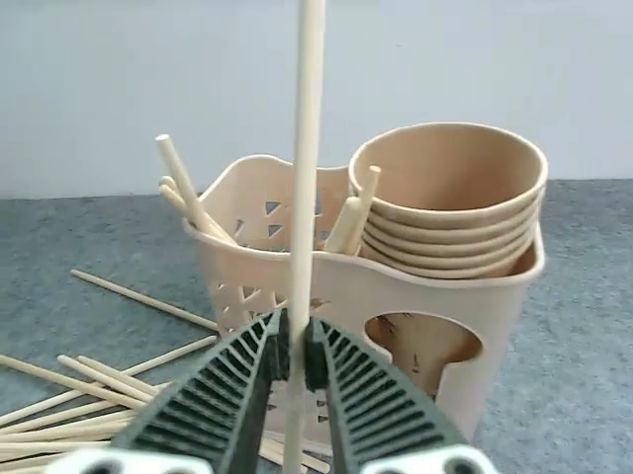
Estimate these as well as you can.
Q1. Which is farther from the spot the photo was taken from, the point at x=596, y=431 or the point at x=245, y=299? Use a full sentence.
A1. Of the point at x=596, y=431 and the point at x=245, y=299, the one with the larger depth is the point at x=596, y=431.

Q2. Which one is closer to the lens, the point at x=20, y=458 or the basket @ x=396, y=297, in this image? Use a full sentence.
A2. The nearer to the camera, of the point at x=20, y=458 and the basket @ x=396, y=297, is the basket @ x=396, y=297.

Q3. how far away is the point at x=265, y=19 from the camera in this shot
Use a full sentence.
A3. The picture puts the point at x=265, y=19 at a depth of 45 cm.

